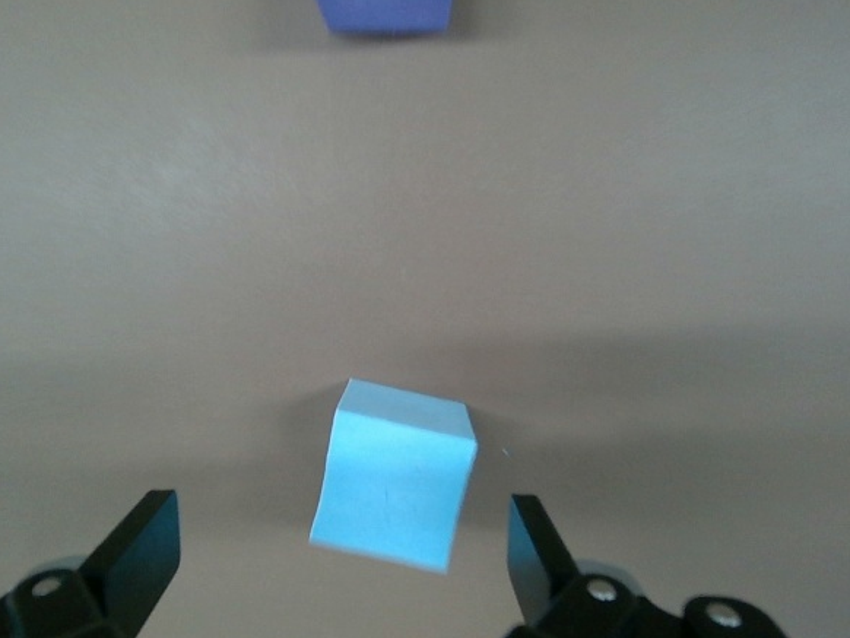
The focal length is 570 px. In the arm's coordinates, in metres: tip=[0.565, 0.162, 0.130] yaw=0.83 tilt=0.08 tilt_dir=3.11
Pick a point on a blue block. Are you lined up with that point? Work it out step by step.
Blue block: at (403, 446)
Where the gripper would land: (368, 435)
Gap right in the image ≈ 0.015 m
Gap up in the image ≈ -0.004 m
Image right, in the arm's axes = (cos(yaw), sin(yaw)) = (cos(0.83), sin(0.83)) = (0.675, 0.738)
Image up, in the arm's axes = (-sin(yaw), cos(yaw)) = (-0.738, 0.675)
Move = gap right · image right + gap up · image up = 0.015 · (0.675, 0.738) + (-0.004) · (-0.738, 0.675) = (0.013, 0.008) m
Goal = tip + move = (0.565, 0.162) + (0.013, 0.008) = (0.578, 0.170) m
Distance to move = √(0.013² + 0.008²) = 0.015 m
Lined up (within 0.02 m)? 0.015 < 0.02, so yes
